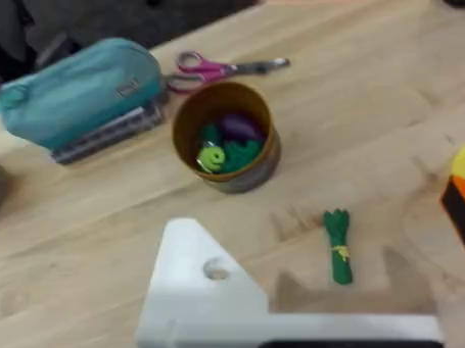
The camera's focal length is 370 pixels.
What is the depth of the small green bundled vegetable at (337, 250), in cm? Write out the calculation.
Real size ≈ 10.2 cm
Edges: (335, 210), (339, 283)
Apparent size = √((339 − 335)² + (283 − 210)²) = 73 px
Distance from the camera = focal length × real size ÷ apparent size = 370 × 10.2 ÷ 73 = 51.7 cm
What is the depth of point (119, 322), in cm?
53.0
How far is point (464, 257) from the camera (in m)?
0.496
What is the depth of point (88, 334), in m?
0.531
